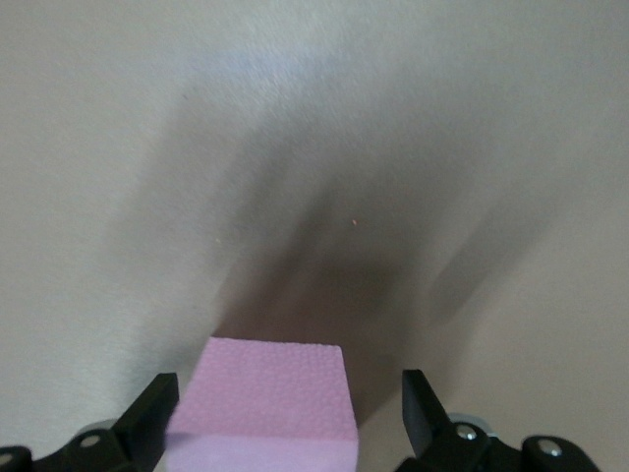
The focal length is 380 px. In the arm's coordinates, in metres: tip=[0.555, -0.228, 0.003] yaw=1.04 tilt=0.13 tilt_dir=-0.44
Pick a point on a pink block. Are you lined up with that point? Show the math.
Pink block: pixel (266, 397)
Spot straight below the gripper: (291, 376)
Error right in the image ≈ -0.007 m
Error up in the image ≈ 0.012 m, after correcting for the viewing angle (in raw pixels, the point is below the landing spot)
Image right, in the arm's axes = (cos(yaw), sin(yaw)) = (cos(1.04), sin(1.04)) = (0.506, 0.862)
Image up, in the arm's axes = (-sin(yaw), cos(yaw)) = (-0.862, 0.506)
Move = error right × image right + error up × image up = -0.007 × (0.506, 0.862) + 0.012 × (-0.862, 0.506) = (-0.014, 0.000) m
New position = tip + move = (0.555, -0.228) + (-0.014, 0.000) = (0.541, -0.228) m
Length of the move = √((-0.014)² + 0.000²) = 0.014 m
Lined up (within 0.02 m)? 0.014 < 0.02, so yes
